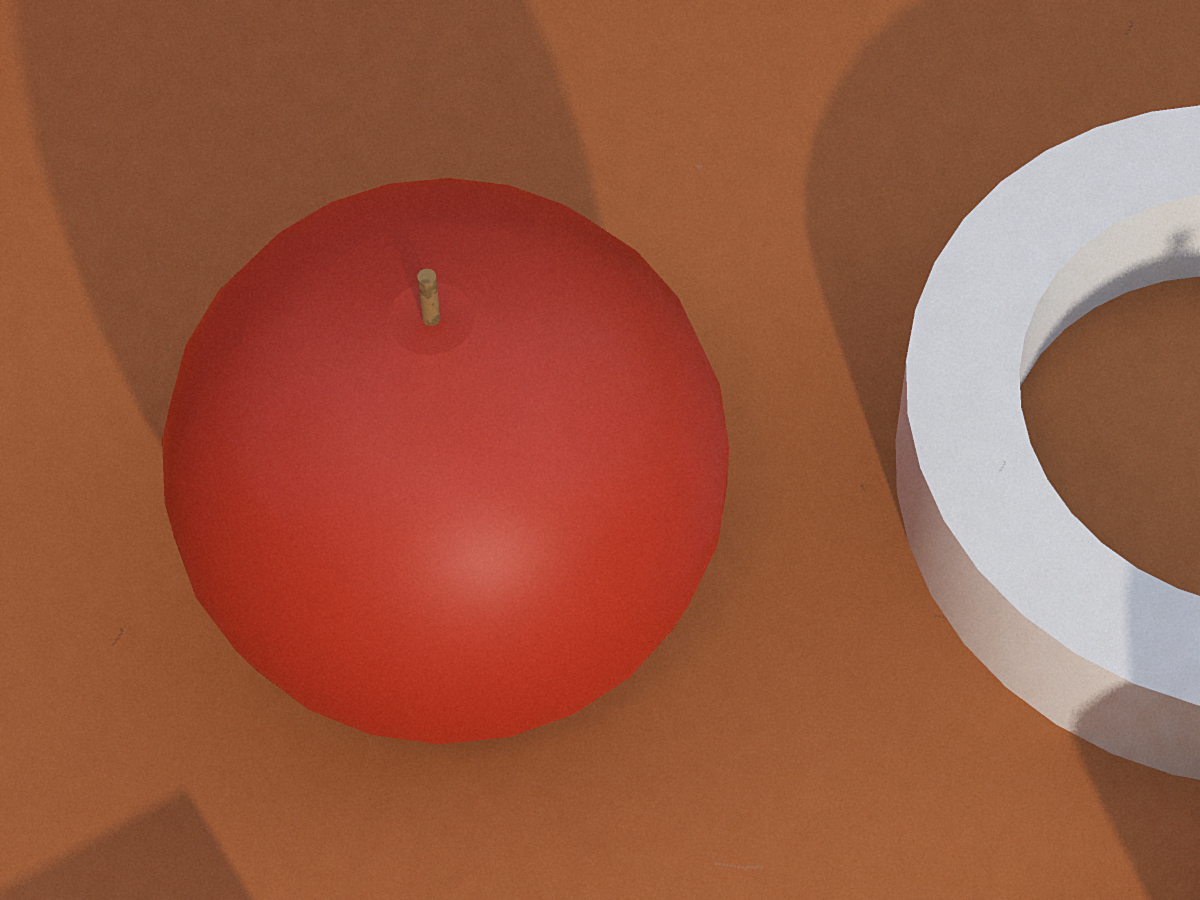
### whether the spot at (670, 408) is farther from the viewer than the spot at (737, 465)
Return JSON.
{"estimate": false}

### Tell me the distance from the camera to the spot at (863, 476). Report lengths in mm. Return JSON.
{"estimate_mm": 497}

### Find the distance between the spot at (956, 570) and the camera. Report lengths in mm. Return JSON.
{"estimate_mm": 470}

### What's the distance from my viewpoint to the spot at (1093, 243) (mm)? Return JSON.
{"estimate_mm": 493}

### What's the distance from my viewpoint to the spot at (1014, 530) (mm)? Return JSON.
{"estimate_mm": 464}

